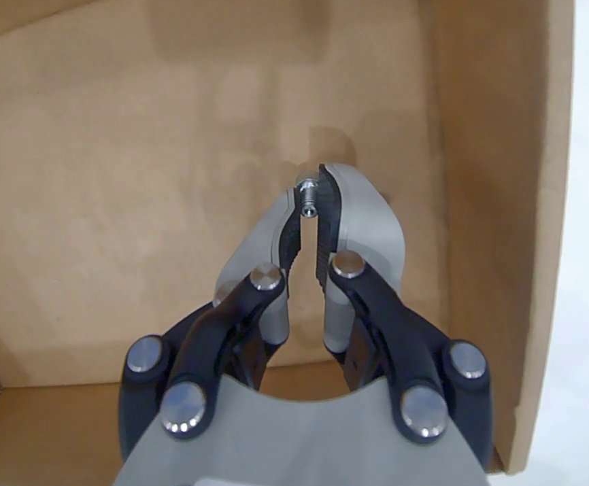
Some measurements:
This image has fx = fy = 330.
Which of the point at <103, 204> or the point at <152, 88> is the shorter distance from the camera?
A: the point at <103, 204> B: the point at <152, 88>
B
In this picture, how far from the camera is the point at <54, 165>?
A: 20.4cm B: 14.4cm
B
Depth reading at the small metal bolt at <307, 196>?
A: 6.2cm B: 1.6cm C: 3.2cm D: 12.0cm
D
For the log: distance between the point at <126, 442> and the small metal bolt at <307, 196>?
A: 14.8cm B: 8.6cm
B
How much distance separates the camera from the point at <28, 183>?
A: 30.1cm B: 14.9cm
B
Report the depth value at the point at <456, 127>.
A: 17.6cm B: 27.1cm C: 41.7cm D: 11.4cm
D
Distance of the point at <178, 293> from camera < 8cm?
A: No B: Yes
A
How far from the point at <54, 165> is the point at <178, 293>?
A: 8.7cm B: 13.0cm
A
